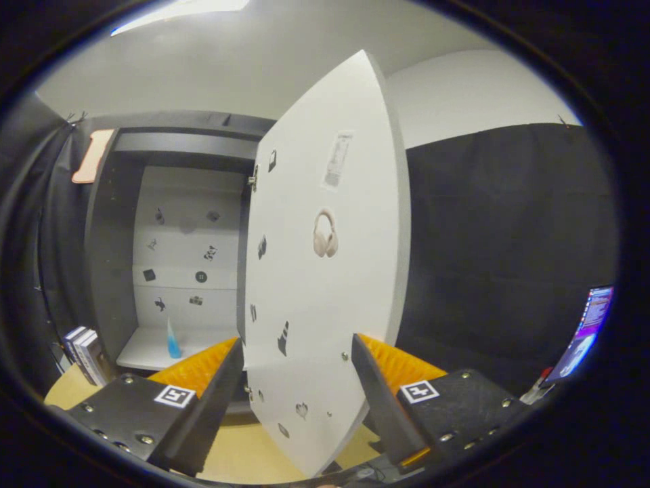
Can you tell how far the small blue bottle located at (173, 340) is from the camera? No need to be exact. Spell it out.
forty centimetres
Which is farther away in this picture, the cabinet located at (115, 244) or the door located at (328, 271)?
the cabinet
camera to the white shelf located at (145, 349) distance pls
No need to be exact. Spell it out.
thirty-eight centimetres
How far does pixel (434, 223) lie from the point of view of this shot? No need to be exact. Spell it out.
ninety-three centimetres
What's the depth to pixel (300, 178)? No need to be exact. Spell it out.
twenty-six centimetres
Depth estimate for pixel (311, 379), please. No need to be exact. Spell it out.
twenty centimetres
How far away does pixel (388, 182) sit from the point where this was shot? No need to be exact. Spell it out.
fifteen centimetres
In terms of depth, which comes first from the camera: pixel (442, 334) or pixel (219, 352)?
pixel (219, 352)
